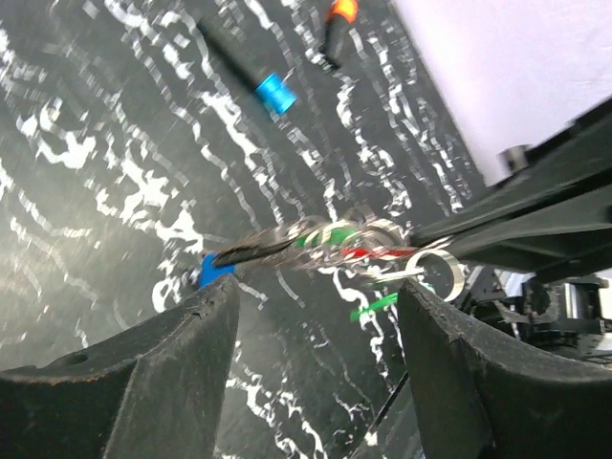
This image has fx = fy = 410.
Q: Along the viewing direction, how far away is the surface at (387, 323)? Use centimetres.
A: 42.2 centimetres
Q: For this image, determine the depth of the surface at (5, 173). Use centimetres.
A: 24.8 centimetres
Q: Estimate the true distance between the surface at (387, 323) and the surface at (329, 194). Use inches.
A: 5.7 inches
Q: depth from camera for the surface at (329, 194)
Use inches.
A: 16.4 inches
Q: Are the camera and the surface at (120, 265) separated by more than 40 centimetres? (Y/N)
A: N
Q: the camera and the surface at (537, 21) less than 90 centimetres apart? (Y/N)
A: Y
